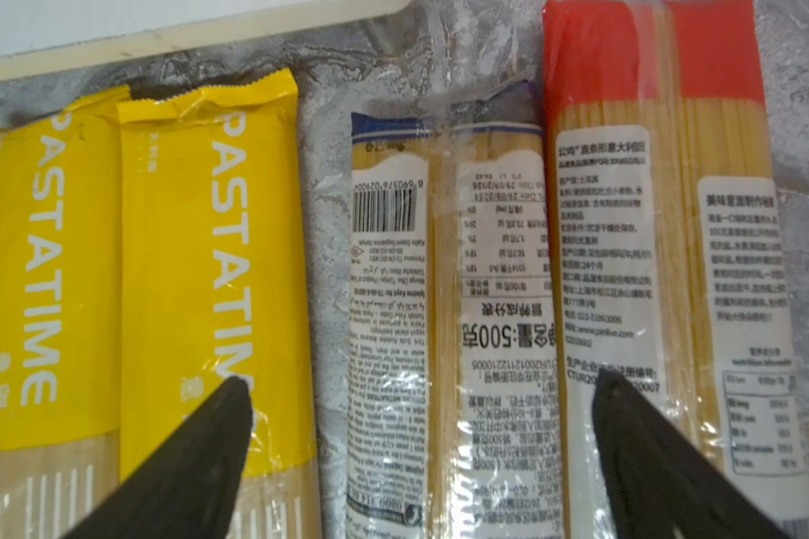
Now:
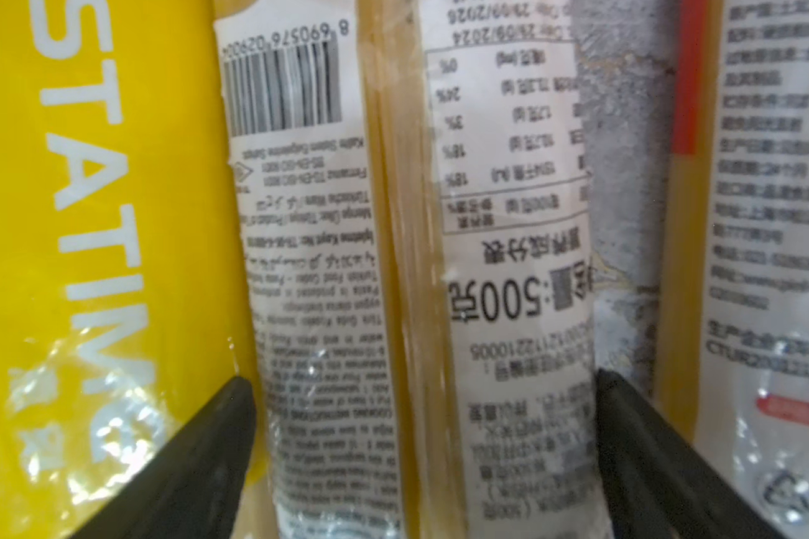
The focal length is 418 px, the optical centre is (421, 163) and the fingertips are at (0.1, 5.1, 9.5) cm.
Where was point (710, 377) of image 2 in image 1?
[571, 392]
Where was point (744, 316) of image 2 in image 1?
[581, 352]
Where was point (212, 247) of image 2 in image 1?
[288, 312]
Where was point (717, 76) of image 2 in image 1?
[558, 214]
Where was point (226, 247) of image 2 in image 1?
[296, 312]
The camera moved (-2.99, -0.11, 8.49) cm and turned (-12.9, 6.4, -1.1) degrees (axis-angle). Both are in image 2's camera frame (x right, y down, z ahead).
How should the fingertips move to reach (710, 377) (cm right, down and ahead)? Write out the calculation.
In image 1: (571, 392)
Lens distortion: small
With the camera's turn undone = (571, 392) rotated by (12.9, -6.4, 1.1) degrees = (506, 279)
Disparity in x = 506 - 710 = -204 px
Pixels from centre = 506 - 421 = 85 px
Depth = (focal length × move right - pixels from centre × move ahead) / disparity = (418 × (-2.99) - 85 × 8.49) / (-204) = (-1249.82 - 721.65) / (-204) = -1971.47 / (-204) = 9.7 cm
Right of the camera ≈ 6.7 cm
Down from the camera ≈ 4.6 cm
From the fingertips = (right, down, depth) - fingertips = (6.7, 4.6, 9.7) - (0.1, 5.1, 9.5) = (6.6, -0.5, 0.2) cm
Between the fingers? no
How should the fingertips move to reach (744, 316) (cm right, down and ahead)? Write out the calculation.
In image 1: (581, 352)
Lens distortion: small
With the camera's turn undone = (581, 352) rotated by (12.9, -6.4, 1.1) degrees = (518, 245)
Disparity in x = 518 - 744 = -226 px
Pixels from centre = 518 - 421 = 97 px
Depth = (focal length × move right - pixels from centre × move ahead) / disparity = (418 × (-2.99) - 97 × 8.49) / (-226) = (-1249.82 - 823.53) / (-226) = -2073.35 / (-226) = 9.2 cm
Right of the camera ≈ 7.1 cm
Down from the camera ≈ 3.1 cm
From the fingertips = (right, down, depth) - fingertips = (7.1, 3.1, 9.2) - (0.1, 5.1, 9.5) = (7.0, -2.0, -0.3) cm
Between the fingers? no
